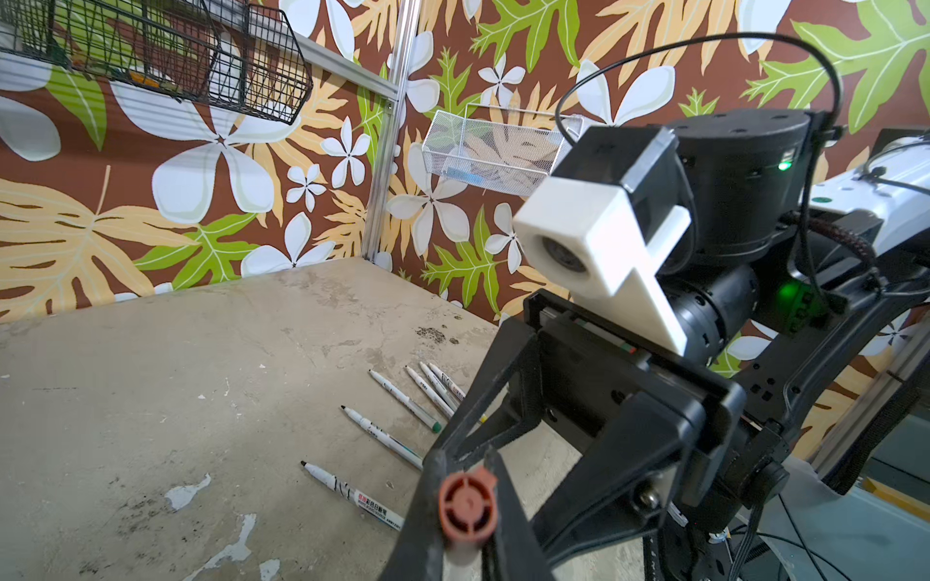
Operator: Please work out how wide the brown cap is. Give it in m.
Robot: 0.012
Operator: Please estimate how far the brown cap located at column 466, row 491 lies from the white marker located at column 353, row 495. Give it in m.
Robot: 0.293
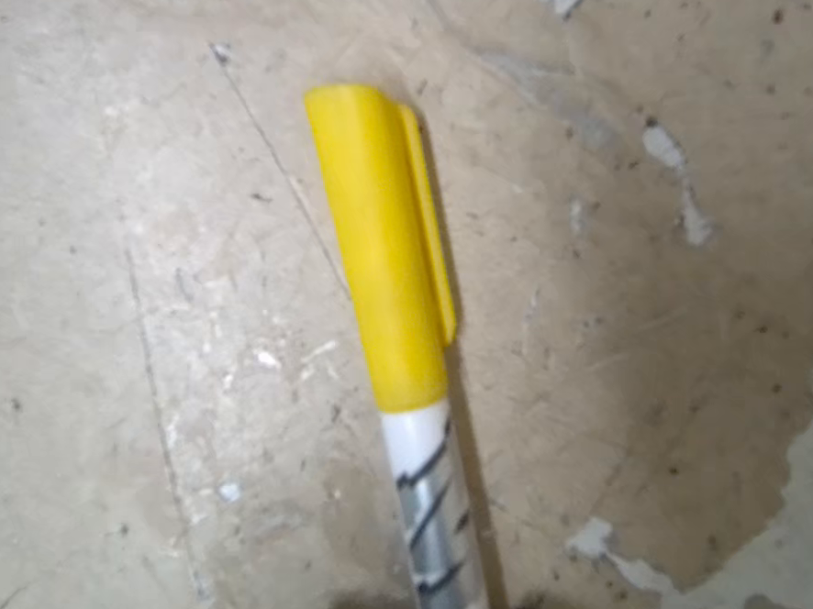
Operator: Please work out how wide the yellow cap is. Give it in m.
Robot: 0.014
